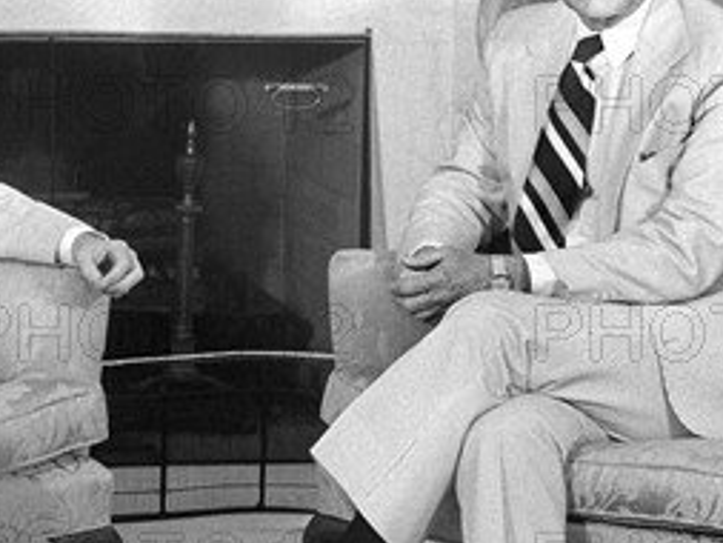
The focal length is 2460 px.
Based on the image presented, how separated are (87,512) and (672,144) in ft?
3.30

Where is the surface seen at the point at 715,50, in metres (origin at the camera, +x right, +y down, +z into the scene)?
(0.52, -0.32, 3.62)

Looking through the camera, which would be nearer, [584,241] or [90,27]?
[584,241]

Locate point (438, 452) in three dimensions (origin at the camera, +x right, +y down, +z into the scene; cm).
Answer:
(11, 25, 338)

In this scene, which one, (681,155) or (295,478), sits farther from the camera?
(295,478)

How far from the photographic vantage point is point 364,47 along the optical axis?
504 cm

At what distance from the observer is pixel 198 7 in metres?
4.98

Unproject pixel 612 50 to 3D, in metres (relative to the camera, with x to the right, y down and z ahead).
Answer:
(0.37, -0.33, 3.68)

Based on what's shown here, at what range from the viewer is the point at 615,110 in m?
3.66

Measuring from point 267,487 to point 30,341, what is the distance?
3.76ft

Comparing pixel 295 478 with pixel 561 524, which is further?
pixel 295 478

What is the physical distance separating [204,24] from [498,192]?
4.30ft

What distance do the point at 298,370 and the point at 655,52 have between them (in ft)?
4.49

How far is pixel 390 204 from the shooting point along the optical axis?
16.6 ft

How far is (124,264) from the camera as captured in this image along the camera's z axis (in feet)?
11.7

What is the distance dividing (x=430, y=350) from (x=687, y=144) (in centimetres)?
51

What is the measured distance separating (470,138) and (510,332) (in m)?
0.52

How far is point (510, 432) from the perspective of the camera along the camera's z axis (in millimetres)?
3339

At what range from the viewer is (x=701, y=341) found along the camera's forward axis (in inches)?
138

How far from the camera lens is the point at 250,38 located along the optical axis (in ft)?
16.4

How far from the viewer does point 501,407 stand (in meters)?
3.40
